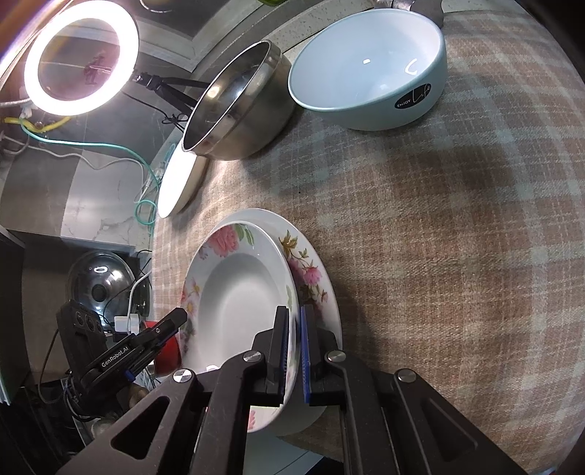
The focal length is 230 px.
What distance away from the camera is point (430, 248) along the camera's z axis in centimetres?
11.9

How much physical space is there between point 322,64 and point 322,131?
0.204 feet

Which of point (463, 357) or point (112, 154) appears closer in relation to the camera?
point (463, 357)

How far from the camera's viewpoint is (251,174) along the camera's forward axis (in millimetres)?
234

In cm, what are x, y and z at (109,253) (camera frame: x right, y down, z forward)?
(-65.7, 0.8, 61.3)

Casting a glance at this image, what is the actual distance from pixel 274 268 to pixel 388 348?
9.9 cm

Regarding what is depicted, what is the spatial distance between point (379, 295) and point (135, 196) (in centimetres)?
77.2

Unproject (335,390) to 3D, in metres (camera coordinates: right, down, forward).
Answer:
(0.015, 0.048, 0.066)

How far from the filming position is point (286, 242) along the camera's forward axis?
157 millimetres

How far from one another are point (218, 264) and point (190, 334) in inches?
3.60

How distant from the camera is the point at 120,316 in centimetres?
58.3

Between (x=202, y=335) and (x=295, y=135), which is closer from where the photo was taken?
(x=295, y=135)

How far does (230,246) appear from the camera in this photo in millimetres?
196

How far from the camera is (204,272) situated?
0.223 meters

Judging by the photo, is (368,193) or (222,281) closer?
(368,193)

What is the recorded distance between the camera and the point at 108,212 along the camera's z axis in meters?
0.524

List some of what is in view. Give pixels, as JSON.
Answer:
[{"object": "teal bowl", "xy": [370, 69]}]

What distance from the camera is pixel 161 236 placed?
42.7 cm
